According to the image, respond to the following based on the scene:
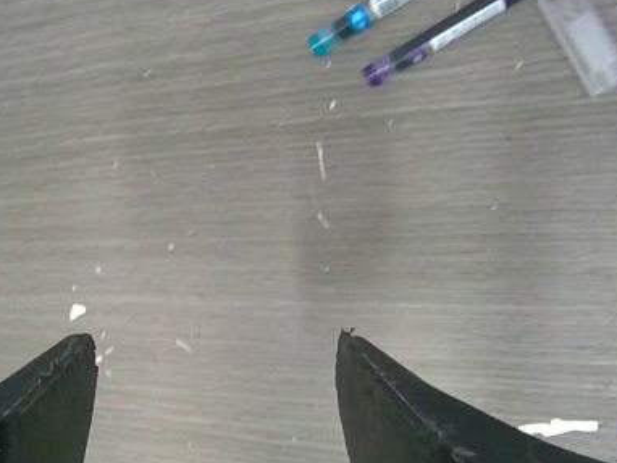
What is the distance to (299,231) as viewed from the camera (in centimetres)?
29.5

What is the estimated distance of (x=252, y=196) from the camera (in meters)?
0.299

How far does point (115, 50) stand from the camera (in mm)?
311

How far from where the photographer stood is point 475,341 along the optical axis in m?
0.280

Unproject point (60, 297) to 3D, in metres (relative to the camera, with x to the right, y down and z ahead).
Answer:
(-0.134, 0.036, 0.328)

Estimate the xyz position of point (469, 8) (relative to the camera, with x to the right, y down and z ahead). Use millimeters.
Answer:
(63, -88, 268)

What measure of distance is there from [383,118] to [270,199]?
0.061m

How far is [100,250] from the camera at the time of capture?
0.321 m

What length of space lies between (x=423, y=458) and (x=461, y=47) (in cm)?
22.1

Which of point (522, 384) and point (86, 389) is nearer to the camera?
point (86, 389)

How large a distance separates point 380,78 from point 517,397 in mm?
147

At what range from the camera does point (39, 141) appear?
325 mm

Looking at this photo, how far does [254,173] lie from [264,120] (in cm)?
2.5

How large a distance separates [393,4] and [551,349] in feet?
0.514

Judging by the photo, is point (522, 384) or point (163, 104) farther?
point (163, 104)

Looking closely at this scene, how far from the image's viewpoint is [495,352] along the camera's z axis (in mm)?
279

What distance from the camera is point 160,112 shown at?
307mm

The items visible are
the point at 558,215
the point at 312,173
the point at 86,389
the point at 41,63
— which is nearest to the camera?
the point at 86,389

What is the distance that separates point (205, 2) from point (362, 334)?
17.0 cm

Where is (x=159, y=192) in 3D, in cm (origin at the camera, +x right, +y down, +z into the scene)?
(-7.4, -1.9, 31.1)

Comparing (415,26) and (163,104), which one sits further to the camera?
(163,104)

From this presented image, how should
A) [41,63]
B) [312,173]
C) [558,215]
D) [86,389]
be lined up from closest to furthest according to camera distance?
1. [86,389]
2. [558,215]
3. [312,173]
4. [41,63]

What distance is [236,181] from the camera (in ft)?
0.986
